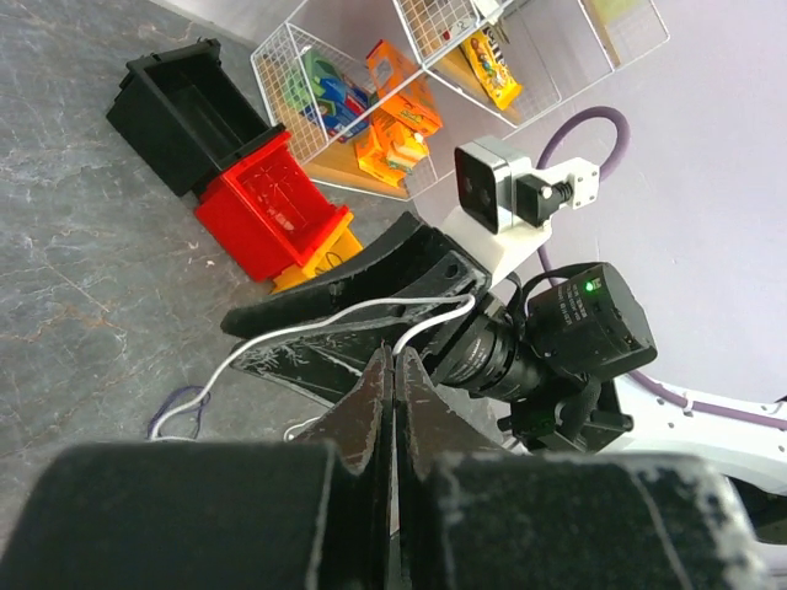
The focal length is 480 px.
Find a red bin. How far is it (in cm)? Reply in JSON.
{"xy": [274, 189], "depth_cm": 62.1}
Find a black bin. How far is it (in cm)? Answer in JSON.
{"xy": [151, 116], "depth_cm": 45.2}
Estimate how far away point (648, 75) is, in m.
0.74
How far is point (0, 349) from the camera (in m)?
0.34
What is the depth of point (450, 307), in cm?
24.2
